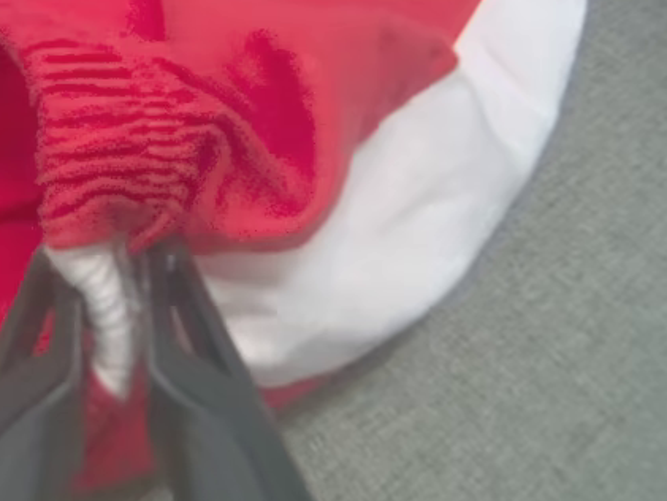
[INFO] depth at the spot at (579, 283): 0.175 meters
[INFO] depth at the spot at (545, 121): 0.179 meters
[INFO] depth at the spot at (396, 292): 0.142 meters
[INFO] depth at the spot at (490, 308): 0.167 meters
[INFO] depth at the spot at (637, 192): 0.192 meters
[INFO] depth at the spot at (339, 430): 0.145 meters
